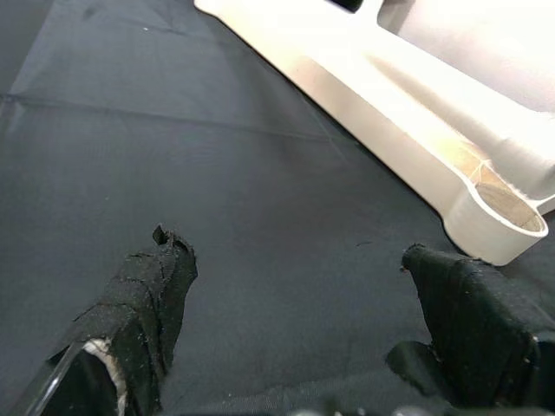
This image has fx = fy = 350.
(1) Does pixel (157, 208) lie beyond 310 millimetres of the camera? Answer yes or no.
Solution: No.
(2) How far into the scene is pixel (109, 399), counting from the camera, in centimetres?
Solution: Approx. 6.1 centimetres.
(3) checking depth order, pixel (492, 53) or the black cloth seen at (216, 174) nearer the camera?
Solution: The black cloth seen at (216, 174).
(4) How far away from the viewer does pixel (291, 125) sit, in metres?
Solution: Approx. 0.316 metres.
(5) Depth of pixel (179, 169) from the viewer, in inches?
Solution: Approx. 8.7 inches.
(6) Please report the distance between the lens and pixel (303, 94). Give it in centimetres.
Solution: Approx. 38.0 centimetres.
